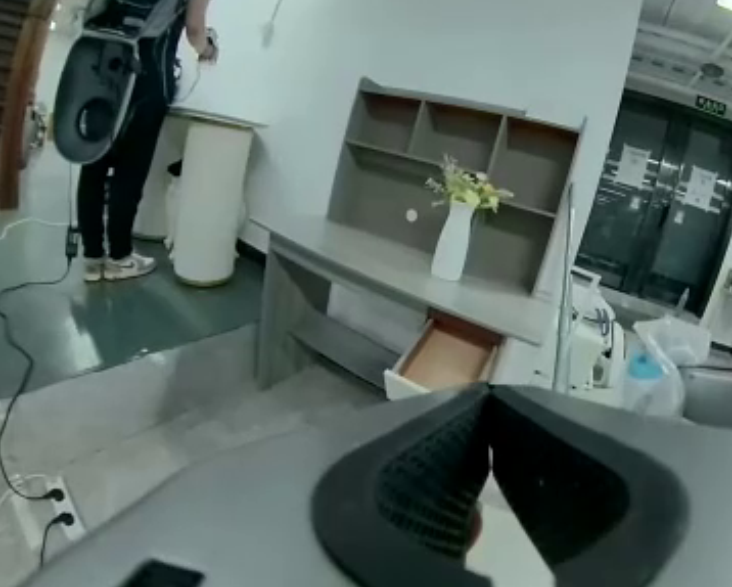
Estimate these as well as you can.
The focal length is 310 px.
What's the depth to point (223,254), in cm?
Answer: 151.7 cm.
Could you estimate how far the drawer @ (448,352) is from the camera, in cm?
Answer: 78.1 cm.
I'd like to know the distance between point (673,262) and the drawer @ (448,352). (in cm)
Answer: 338.7 cm.
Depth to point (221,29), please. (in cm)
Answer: 182.7 cm.
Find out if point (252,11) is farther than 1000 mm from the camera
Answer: Yep.
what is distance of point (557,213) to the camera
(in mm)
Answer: 759 mm.
